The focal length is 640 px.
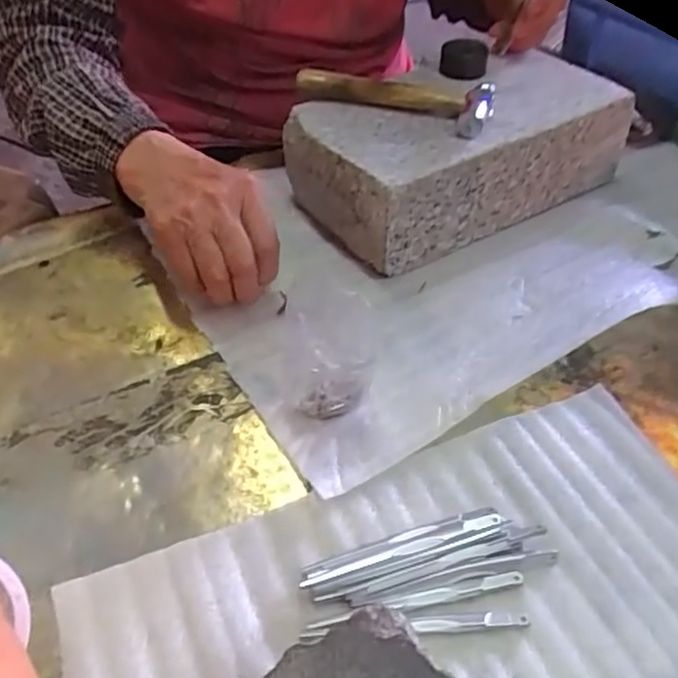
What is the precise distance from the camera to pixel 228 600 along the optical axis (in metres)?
0.303

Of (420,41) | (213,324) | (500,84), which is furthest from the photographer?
(420,41)

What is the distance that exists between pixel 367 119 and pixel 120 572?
0.353 m

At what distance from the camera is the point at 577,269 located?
46.1cm

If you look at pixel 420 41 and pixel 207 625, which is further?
pixel 420 41

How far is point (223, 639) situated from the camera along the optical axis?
0.961ft

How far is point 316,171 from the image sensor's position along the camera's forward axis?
48.8 cm

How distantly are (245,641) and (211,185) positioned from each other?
26.7cm

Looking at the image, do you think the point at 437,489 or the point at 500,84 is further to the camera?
the point at 500,84

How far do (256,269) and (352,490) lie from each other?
6.44 inches

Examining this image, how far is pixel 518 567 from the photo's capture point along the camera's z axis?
30.9cm

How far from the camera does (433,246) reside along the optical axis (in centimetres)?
47.2

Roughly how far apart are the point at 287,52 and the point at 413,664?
61.5 centimetres

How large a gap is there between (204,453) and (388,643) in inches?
6.62

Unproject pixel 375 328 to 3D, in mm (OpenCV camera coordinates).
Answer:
(24, -7, 430)

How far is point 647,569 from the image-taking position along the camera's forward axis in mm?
310

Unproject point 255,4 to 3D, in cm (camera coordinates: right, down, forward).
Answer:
(-8.0, -32.2, 61.6)

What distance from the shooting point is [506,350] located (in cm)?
40.2

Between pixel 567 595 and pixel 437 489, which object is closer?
pixel 567 595

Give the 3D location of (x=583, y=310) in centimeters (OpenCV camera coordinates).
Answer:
(15.9, -1.9, 41.7)

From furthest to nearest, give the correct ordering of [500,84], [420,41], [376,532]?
[420,41] → [500,84] → [376,532]

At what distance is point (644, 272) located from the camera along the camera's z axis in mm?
457

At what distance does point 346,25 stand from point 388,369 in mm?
463
